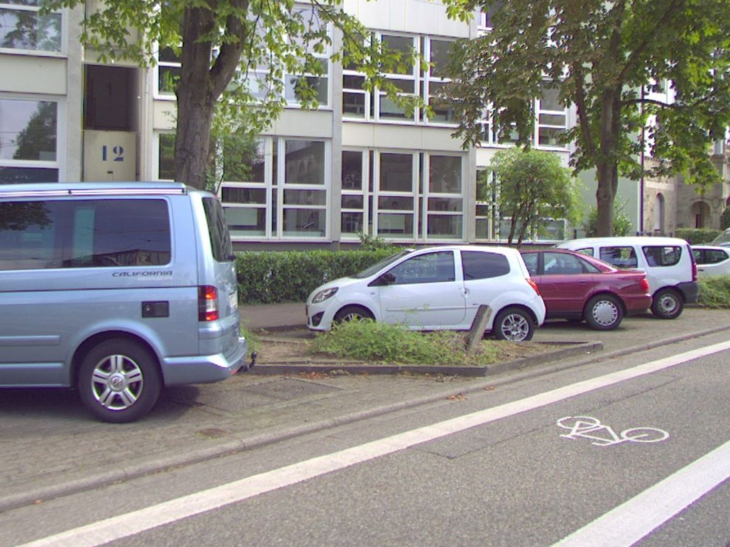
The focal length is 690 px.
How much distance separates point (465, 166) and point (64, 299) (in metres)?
19.5

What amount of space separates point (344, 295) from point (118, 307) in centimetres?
532

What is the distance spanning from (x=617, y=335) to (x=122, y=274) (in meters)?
8.60

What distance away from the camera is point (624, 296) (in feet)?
43.0

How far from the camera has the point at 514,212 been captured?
85.4ft

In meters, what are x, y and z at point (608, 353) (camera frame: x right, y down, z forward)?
(3.19, 1.01, 10.02)

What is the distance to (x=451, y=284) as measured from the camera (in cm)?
1063

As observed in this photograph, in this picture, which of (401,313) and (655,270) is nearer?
(401,313)

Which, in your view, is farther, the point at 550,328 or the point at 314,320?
the point at 550,328

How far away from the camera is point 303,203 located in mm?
19725

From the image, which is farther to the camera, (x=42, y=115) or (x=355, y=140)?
(x=355, y=140)

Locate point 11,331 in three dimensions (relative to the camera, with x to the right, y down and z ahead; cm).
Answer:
(-293, 48, 537)

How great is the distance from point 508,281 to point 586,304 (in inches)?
110

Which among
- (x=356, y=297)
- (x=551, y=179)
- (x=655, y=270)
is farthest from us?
(x=551, y=179)

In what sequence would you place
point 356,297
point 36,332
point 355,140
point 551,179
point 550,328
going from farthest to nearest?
point 551,179 → point 355,140 → point 550,328 → point 356,297 → point 36,332

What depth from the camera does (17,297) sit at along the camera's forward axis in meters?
5.35

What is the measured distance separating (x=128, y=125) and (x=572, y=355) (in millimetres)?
17374

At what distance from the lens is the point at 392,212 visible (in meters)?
23.0

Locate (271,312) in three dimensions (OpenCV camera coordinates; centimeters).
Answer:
(-180, 72, 1318)

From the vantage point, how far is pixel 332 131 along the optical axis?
65.1 feet

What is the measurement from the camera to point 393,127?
883 inches

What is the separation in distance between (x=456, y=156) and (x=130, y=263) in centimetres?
1989

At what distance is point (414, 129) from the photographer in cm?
2272
